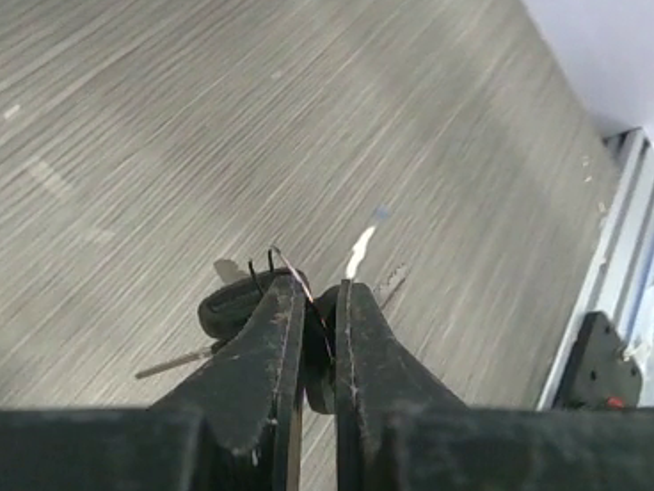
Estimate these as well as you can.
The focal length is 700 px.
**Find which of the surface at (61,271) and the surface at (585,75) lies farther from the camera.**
The surface at (585,75).

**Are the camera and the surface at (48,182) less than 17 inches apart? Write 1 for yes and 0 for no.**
1

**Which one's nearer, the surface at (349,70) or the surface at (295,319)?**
The surface at (295,319).

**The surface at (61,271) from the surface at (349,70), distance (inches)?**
About 7.3 inches.

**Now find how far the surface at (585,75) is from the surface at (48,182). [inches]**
About 19.4 inches.

